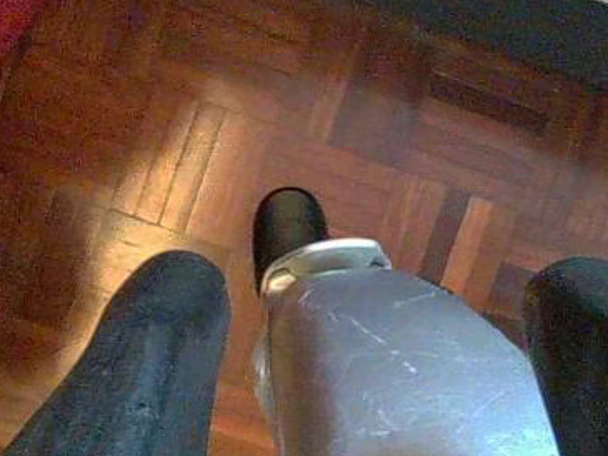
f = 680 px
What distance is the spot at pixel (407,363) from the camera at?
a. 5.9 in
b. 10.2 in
a.
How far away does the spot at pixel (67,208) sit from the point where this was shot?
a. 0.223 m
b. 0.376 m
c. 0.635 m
c.
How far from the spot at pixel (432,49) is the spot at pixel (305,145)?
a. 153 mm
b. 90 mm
a.
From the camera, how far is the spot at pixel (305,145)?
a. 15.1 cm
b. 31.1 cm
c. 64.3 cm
c.
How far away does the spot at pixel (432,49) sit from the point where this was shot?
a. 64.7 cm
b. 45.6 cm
a.
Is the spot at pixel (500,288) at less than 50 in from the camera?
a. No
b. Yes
b.
